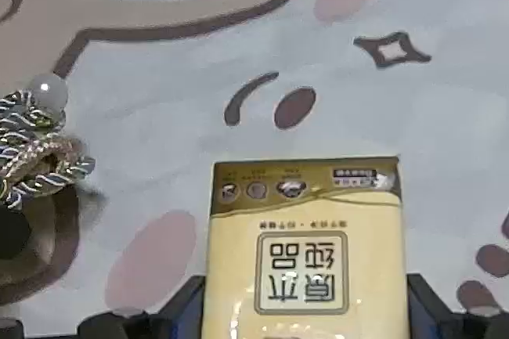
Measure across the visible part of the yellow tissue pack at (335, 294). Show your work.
True size ≈ 4.3 cm
Edges: (204, 298), (407, 293)
Size in pixels = √((407 - 204)² + (298 - 293)²) = 203 px
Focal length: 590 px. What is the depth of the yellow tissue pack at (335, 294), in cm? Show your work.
Depth = focal length × true size / size in pixels = 590 × 4.3 / 203 = 12.5 cm
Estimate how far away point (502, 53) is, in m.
0.263
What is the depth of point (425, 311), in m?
0.108
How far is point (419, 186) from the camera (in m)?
0.224
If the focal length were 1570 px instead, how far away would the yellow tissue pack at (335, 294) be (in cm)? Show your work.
Depth = focal length × true size / size in pixels = 1570 × 4.3 / 203 = 33.3 cm
